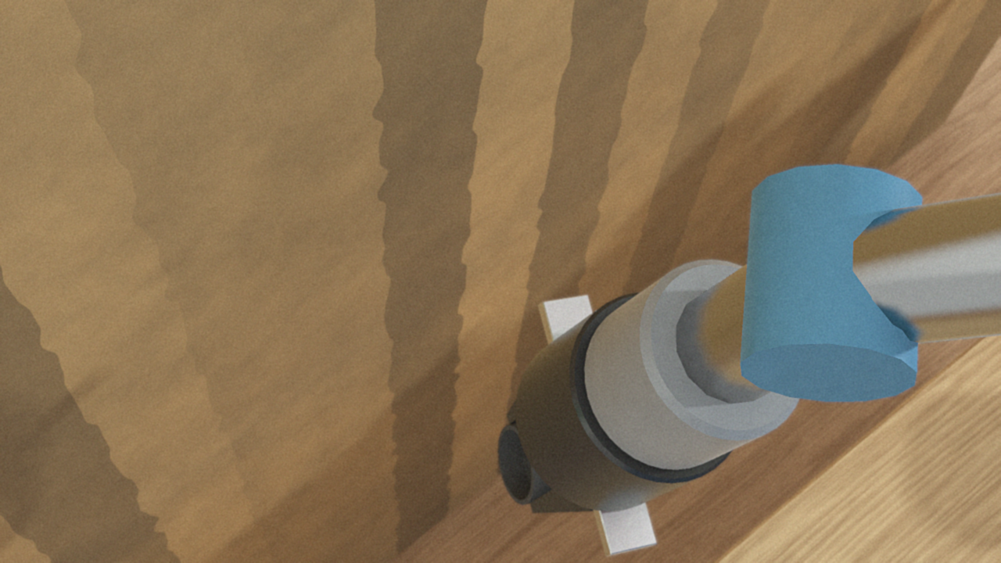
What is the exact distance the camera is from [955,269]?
507mm

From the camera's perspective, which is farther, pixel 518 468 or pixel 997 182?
pixel 997 182

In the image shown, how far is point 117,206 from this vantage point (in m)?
0.65

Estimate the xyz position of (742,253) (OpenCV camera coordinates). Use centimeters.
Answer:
(22.8, -2.6, 159.6)

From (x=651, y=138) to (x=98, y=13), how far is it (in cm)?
58.7

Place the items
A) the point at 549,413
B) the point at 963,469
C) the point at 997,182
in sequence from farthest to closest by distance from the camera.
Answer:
the point at 997,182 > the point at 963,469 > the point at 549,413

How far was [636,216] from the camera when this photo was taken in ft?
3.97

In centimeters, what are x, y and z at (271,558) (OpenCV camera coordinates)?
(-17.1, 20.7, 126.9)

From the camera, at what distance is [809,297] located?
526 mm

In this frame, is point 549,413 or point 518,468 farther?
point 518,468

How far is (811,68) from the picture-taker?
121.7 cm

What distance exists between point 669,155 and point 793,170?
595mm

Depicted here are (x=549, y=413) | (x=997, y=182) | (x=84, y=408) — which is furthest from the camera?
(x=997, y=182)

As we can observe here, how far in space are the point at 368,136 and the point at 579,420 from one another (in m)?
0.19

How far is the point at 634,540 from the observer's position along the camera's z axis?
70.3cm

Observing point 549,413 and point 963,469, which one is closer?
point 549,413

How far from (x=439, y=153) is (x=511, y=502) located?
0.83m

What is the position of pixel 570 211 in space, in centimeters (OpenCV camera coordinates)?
(4.5, -4.5, 108.2)

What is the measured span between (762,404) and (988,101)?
1.29 m

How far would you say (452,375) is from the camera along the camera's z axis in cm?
120.7

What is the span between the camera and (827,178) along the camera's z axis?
0.54 m

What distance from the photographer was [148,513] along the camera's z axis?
97.5 cm

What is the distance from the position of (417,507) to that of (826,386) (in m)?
0.97
